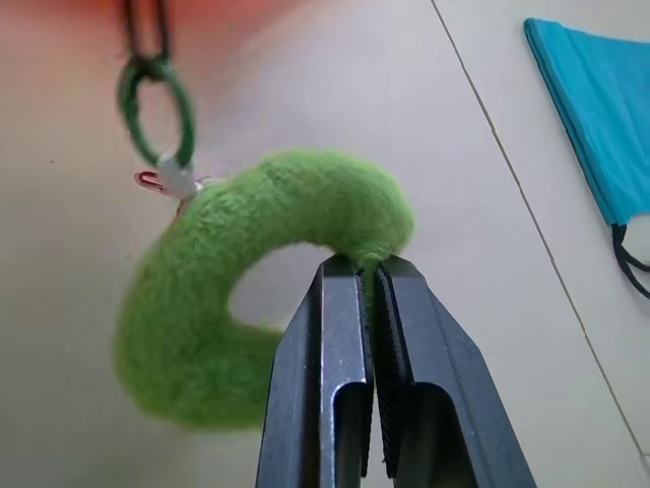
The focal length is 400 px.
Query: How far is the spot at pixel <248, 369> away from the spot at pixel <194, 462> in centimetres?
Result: ~3.4 centimetres
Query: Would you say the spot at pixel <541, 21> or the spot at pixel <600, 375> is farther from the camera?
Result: The spot at pixel <541, 21>
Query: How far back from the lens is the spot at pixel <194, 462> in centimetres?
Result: ~9.9 centimetres
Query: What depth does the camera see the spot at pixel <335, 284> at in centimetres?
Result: ~7.7 centimetres
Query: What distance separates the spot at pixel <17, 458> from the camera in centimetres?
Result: ~9.3 centimetres
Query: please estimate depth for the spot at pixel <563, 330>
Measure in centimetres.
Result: ~21.3 centimetres
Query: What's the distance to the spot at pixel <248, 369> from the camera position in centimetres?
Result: ~8.7 centimetres
